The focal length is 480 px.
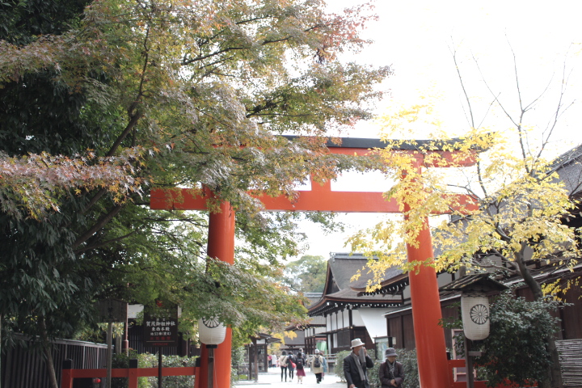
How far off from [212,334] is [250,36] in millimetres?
4595

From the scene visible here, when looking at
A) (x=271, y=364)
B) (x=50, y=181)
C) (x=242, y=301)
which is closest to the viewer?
(x=50, y=181)

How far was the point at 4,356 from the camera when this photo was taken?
7160 mm

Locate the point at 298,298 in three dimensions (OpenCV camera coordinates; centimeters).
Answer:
(13, 177, 815)

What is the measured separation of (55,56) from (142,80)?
0.90 metres

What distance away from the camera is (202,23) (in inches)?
211

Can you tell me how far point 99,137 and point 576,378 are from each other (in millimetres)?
8177

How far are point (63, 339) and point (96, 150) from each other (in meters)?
4.80

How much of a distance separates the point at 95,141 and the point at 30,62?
220cm

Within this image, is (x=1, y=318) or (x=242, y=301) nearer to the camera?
(x=1, y=318)

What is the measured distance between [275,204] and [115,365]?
5.68 metres

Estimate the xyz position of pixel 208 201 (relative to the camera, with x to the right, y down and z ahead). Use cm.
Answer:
(-124, 12, 724)

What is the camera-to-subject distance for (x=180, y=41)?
5.46 meters

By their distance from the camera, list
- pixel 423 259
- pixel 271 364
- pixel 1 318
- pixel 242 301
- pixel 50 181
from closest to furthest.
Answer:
1. pixel 50 181
2. pixel 1 318
3. pixel 242 301
4. pixel 423 259
5. pixel 271 364

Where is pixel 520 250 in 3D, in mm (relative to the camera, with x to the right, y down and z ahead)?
(3371, 826, 7102)

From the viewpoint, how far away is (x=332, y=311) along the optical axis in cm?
2555

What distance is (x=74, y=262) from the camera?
21.8 ft

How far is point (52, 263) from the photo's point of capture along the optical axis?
5.95 metres

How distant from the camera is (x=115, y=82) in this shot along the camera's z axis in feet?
20.7

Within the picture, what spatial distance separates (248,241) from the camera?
1111 cm

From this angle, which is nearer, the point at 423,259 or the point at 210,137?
the point at 210,137

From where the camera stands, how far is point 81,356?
432 inches

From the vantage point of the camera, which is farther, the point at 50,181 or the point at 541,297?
the point at 541,297
